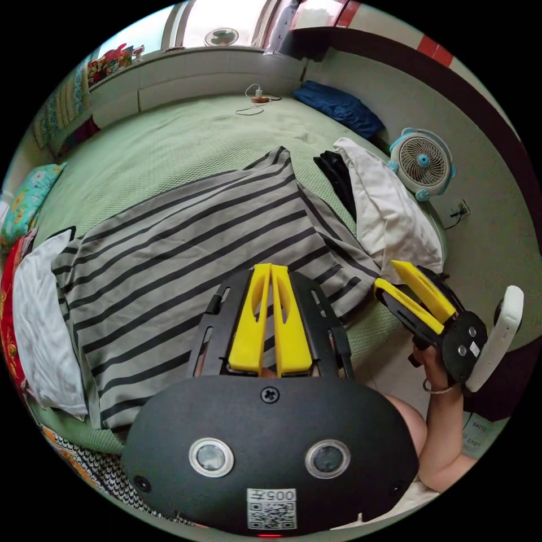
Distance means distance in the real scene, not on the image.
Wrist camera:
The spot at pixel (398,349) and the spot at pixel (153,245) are 1.612 m apart.
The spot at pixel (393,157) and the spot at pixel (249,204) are 0.774 m apart.
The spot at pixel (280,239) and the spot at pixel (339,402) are 0.283 m apart.
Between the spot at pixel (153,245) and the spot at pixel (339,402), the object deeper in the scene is the spot at pixel (153,245).
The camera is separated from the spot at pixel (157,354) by 0.192 m.
